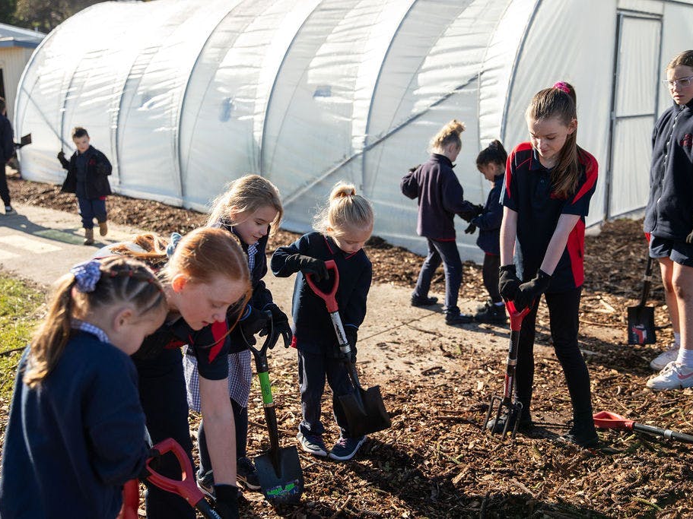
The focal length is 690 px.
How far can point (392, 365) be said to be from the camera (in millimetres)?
5273

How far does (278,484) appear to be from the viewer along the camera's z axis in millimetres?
3428

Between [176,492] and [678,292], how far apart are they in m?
3.75

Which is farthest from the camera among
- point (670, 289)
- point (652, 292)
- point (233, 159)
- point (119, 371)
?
point (233, 159)

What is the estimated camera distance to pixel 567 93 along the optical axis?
148 inches

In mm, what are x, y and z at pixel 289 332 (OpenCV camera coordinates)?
(-292, 373, 3542)

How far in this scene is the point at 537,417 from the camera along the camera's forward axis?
14.5 ft

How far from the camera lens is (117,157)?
12.5 meters

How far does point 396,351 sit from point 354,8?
622 centimetres

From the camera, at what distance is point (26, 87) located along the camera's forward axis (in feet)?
47.4

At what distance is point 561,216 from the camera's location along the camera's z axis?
3.79 meters

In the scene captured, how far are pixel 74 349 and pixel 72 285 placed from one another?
20 cm

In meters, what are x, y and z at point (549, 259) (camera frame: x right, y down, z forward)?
(1.10, 0.00, 3.79)

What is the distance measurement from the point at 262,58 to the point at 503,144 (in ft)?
14.9

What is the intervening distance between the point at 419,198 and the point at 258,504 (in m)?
3.85

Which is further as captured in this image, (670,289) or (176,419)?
(670,289)

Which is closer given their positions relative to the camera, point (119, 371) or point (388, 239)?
point (119, 371)

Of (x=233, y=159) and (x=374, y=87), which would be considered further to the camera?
(x=233, y=159)

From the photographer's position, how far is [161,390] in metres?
2.86

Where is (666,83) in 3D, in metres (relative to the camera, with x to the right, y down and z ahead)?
(4.81, -2.64, 10.51)

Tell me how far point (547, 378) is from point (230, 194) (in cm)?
280

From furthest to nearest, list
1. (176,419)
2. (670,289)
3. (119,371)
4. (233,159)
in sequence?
(233,159) → (670,289) → (176,419) → (119,371)

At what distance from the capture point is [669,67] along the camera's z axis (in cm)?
472
